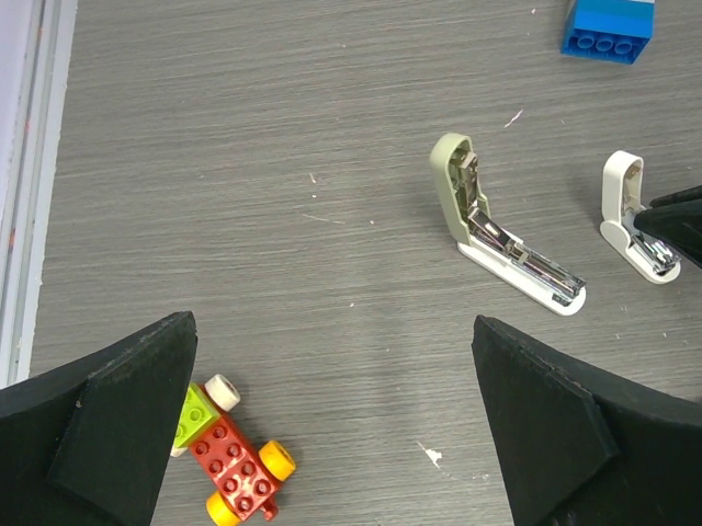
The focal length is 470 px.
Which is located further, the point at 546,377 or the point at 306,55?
the point at 306,55

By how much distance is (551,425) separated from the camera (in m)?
0.095

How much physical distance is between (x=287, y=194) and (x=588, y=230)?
0.251 meters

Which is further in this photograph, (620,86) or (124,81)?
(124,81)

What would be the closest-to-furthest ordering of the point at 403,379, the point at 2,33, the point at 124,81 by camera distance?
1. the point at 403,379
2. the point at 124,81
3. the point at 2,33

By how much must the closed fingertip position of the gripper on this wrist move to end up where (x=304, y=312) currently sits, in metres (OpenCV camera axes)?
(-0.031, 0.021, 0.231)

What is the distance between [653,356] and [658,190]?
0.138 meters

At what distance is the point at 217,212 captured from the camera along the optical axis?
0.411 metres

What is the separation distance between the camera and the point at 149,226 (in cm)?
41.2

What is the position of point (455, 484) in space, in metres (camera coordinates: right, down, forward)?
(0.074, 0.158, 0.337)

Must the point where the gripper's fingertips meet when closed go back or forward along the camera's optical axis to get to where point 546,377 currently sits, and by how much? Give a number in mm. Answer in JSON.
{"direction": "back", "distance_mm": 53}

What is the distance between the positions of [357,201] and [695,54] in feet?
1.093

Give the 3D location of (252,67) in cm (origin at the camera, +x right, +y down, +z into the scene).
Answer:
(-9.5, -18.9, 45.3)

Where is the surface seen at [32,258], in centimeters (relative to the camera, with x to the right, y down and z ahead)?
(-28.6, -0.4, 41.5)

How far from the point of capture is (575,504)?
8.5 cm

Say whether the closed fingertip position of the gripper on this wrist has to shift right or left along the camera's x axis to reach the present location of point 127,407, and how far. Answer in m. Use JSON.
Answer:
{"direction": "left", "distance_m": 0.042}

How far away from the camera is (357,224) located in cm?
40.0

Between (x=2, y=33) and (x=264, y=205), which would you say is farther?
(x=2, y=33)

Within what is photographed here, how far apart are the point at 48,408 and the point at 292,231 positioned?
331mm

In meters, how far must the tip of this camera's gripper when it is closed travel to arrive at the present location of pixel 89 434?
0.078

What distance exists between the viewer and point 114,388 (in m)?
0.095

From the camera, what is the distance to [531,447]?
0.342 feet

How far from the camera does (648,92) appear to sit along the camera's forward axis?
0.419 metres

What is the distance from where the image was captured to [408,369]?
1.188ft

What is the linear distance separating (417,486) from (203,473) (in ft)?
0.519

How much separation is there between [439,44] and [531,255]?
0.227 metres

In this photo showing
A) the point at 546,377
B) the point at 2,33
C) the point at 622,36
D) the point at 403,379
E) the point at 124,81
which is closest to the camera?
the point at 546,377
